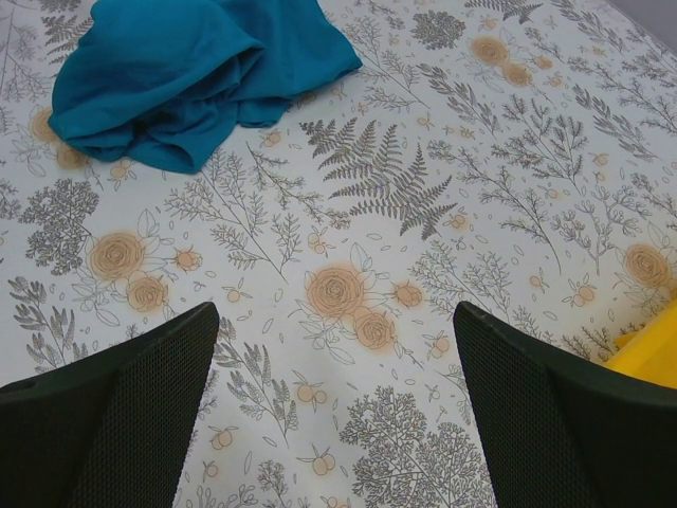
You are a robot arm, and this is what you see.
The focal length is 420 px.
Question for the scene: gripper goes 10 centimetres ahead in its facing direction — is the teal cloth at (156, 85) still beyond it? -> Yep.
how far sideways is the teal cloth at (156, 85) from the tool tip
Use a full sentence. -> The side offset from the fingertips to the teal cloth at (156, 85) works out to 5.4 inches left.
